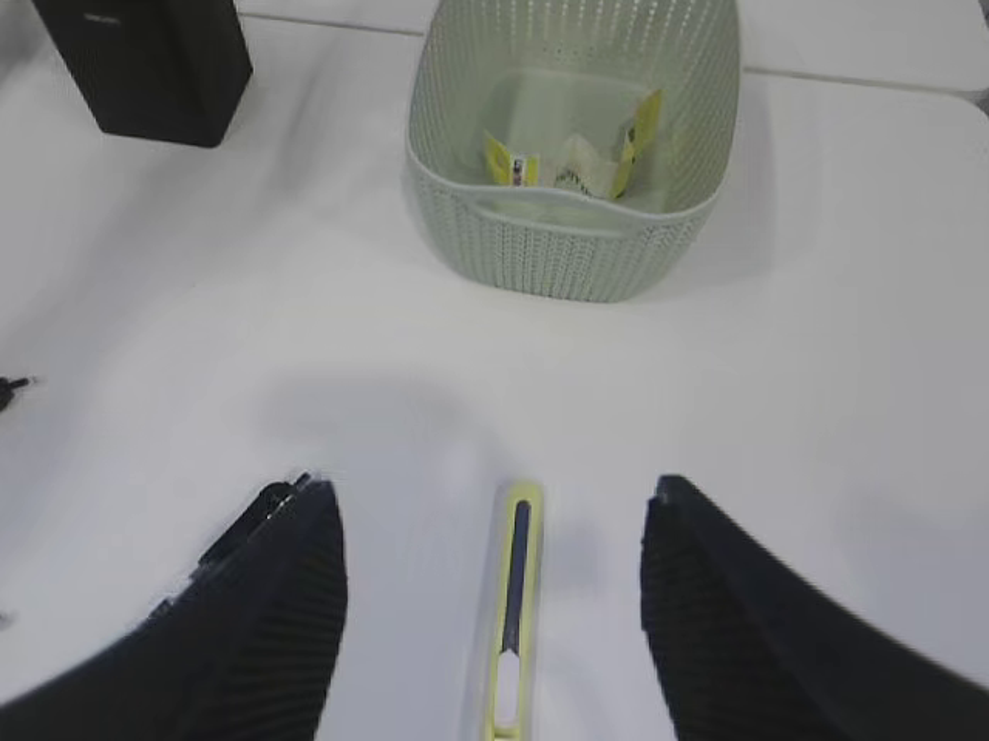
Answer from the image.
Query: If someone slid the basket @ (572, 232) over to the yellow knife @ (513, 604), would it travel up or down in the frame?
Result: down
Query: Which way along the left-right axis of the frame is the yellow knife @ (513, 604) from the hand?
Result: right
Query: In which horizontal direction in the image should the gripper be moved to increase its clearance from the basket @ (572, 232)?
Result: left
